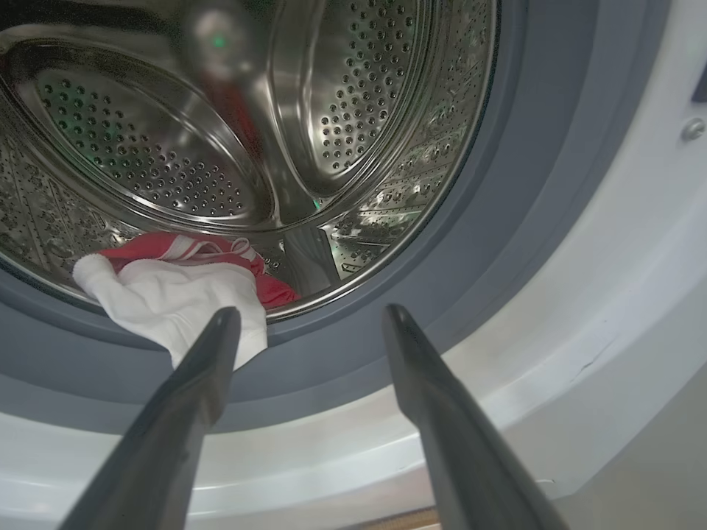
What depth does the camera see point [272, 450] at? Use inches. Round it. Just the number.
9
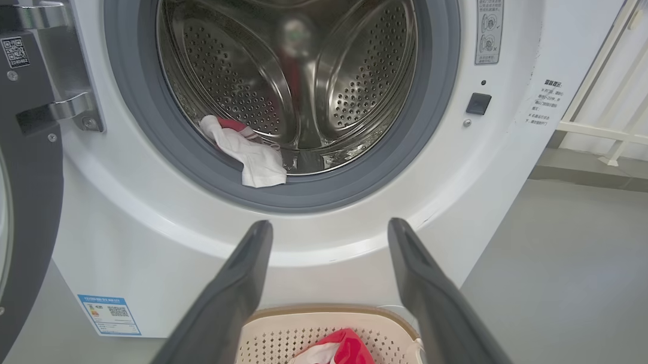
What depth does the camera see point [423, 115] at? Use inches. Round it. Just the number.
12
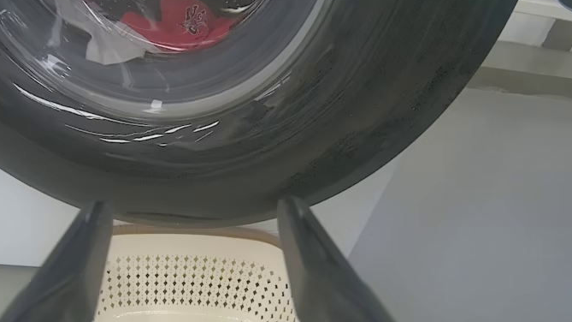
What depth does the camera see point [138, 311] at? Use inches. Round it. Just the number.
20
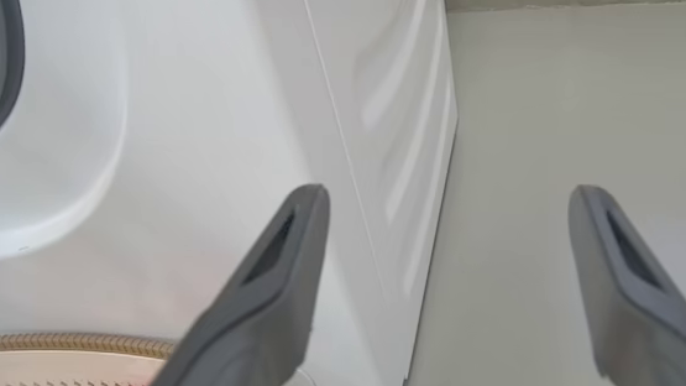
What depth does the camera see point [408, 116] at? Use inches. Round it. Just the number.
21
